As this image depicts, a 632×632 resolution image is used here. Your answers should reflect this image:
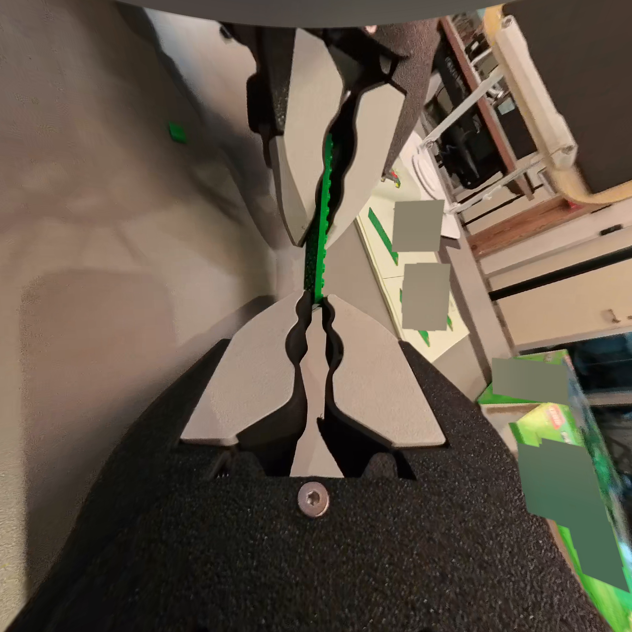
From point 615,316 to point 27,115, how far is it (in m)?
4.02

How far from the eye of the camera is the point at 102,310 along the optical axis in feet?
0.36

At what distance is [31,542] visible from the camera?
80 mm

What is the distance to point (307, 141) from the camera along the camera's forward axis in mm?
129

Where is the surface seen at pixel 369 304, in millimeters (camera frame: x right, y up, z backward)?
(48, 10, -240)

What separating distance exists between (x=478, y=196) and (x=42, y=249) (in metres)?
0.52

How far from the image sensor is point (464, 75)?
152.2cm

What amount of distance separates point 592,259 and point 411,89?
4.842ft

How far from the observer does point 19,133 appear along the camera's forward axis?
0.357ft

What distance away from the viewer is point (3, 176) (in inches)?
3.99

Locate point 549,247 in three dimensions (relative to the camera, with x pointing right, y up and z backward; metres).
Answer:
(2.539, 0.750, -2.883)

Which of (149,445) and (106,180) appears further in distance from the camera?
(106,180)

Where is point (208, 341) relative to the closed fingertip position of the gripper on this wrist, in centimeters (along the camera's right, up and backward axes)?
(-5.4, -2.3, 0.9)

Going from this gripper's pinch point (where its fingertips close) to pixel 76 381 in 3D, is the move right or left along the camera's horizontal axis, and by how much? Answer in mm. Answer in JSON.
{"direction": "left", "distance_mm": 88}

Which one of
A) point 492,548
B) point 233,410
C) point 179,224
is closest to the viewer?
point 492,548

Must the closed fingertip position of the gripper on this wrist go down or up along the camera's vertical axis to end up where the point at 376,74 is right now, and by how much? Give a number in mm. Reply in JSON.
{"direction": "up", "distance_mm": 113}

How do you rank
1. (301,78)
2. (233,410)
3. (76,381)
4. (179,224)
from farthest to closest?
(179,224) > (301,78) > (76,381) > (233,410)

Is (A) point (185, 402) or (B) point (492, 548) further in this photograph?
(A) point (185, 402)

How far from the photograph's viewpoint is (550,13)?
33.1cm

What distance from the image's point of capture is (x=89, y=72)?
135mm

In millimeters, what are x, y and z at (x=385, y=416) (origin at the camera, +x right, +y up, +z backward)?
(18, -26, -69)

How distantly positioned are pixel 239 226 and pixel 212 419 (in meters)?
0.13

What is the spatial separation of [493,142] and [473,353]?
1582 millimetres

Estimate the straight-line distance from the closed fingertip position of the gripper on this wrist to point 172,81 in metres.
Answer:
0.17

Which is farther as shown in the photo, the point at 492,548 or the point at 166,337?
the point at 166,337

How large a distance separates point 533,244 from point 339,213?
381.4 centimetres

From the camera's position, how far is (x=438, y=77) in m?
2.00
